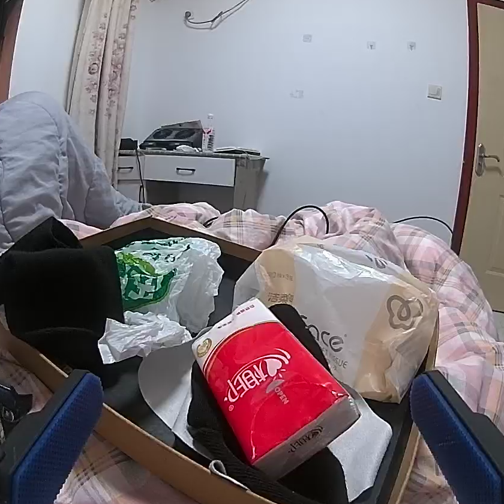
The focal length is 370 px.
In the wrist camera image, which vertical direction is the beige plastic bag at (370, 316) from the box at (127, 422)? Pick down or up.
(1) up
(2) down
1
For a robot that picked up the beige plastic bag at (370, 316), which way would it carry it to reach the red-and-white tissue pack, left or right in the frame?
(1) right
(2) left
2
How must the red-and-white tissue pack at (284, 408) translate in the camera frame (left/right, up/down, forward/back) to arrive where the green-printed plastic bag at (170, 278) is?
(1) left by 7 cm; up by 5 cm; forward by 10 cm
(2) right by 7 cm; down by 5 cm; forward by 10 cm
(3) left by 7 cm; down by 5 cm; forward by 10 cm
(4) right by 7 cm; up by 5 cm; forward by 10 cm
1
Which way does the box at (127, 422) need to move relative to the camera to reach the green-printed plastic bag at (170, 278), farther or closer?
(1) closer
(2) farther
2
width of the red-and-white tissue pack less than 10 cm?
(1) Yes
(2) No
1
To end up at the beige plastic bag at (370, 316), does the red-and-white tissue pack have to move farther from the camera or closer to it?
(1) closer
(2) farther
2
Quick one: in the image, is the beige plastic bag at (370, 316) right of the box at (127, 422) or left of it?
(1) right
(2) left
1
